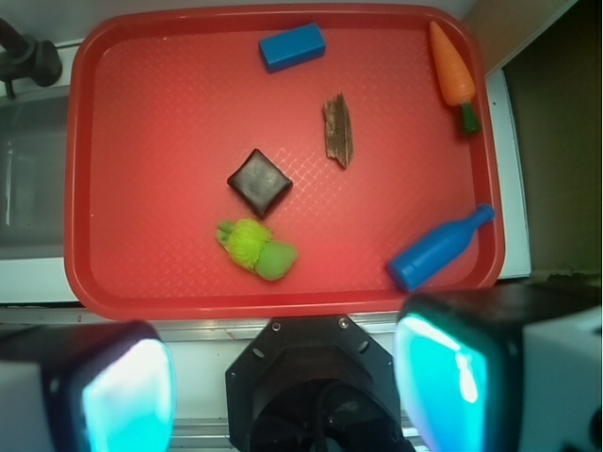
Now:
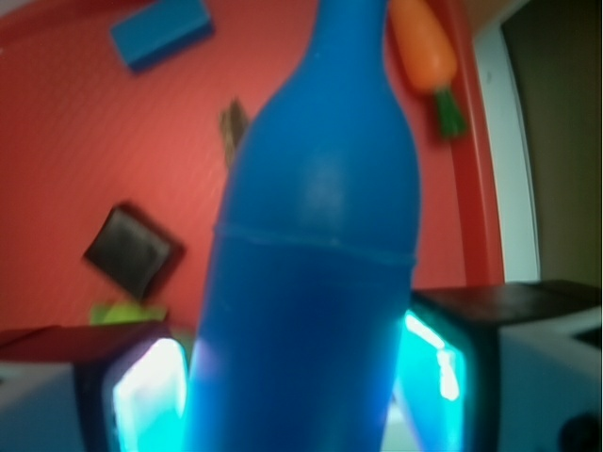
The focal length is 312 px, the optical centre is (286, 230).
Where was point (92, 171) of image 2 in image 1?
[233, 129]
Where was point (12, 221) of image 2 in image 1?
[167, 155]
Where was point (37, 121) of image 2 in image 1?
[197, 90]
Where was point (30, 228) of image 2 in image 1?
[181, 161]
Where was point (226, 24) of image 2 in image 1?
[332, 51]
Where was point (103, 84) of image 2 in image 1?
[247, 75]
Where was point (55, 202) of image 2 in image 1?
[203, 146]
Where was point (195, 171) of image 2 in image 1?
[303, 138]
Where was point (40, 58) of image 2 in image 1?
[204, 50]
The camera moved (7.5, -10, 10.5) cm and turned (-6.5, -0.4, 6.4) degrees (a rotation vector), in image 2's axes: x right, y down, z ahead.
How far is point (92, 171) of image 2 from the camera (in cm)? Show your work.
Same point in image 1: (233, 129)
Lens distortion: too large to triangulate
Depth by eye ≈ 22.7 cm
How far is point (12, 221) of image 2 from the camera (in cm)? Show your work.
Same point in image 1: (167, 155)
Lens distortion: too large to triangulate
Depth by eye ≈ 22.6 cm
